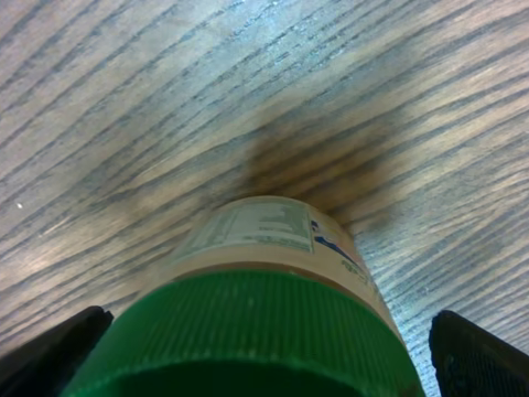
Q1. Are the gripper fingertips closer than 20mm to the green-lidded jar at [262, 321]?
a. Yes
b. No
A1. b. No

